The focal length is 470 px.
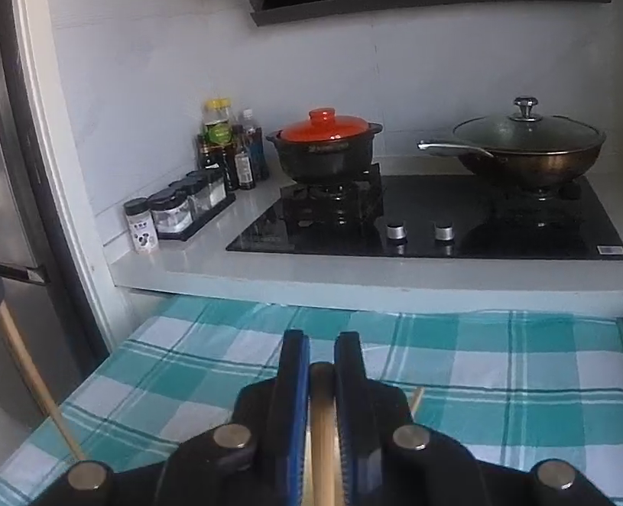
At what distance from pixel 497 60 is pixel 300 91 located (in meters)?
0.532

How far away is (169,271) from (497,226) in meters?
0.629

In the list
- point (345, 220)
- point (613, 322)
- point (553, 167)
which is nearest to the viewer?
point (613, 322)

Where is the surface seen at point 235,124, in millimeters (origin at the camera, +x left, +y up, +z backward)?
(208, 345, -1231)

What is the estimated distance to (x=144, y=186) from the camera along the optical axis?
1.034 meters

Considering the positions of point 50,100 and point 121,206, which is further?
point 121,206

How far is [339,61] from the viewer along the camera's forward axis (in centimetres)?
115.5

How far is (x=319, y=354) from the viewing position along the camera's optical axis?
68.0cm

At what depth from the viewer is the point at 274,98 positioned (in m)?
1.257

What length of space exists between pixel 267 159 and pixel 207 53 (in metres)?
0.360

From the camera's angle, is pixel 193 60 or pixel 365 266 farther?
pixel 193 60

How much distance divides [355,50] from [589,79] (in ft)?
1.991

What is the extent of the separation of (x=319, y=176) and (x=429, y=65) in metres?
0.435

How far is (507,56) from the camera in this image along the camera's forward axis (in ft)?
3.293

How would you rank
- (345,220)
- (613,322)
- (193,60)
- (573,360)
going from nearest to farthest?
1. (573,360)
2. (613,322)
3. (345,220)
4. (193,60)

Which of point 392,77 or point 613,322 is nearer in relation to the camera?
point 613,322

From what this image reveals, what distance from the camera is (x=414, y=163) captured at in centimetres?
119.6

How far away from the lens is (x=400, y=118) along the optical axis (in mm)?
1172

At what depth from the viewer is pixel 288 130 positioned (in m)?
0.974

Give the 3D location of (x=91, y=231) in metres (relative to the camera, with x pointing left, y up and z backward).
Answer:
(0.448, 0.037, -0.883)

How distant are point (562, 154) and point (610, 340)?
12.92 inches

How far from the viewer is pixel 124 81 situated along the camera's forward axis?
944 mm

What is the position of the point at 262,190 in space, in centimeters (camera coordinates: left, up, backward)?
(12.9, 16.3, -122.9)
